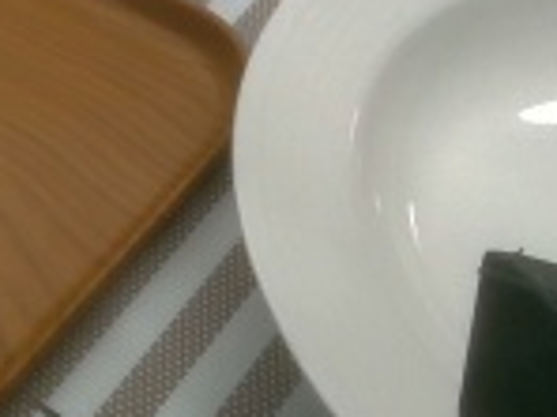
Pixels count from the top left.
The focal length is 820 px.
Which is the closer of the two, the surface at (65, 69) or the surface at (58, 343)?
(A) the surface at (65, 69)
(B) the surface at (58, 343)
(B)
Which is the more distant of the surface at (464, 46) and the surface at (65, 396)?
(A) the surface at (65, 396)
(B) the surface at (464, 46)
(B)
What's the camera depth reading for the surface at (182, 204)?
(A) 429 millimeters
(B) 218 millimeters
(B)
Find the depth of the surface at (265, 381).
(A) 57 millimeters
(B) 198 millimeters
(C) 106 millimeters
(B)
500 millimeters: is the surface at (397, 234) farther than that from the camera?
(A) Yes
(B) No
(B)
